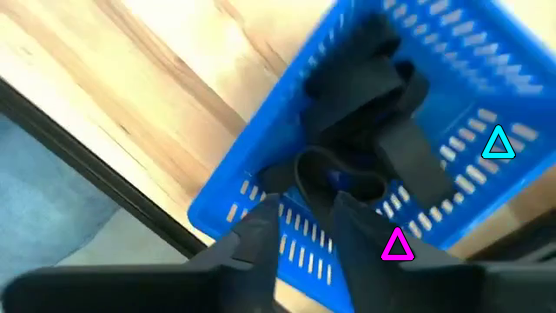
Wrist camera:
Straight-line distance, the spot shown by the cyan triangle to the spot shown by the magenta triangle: 4.5 inches.
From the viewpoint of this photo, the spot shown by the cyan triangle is 5.5 inches away.
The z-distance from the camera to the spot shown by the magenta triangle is 2.6 inches.
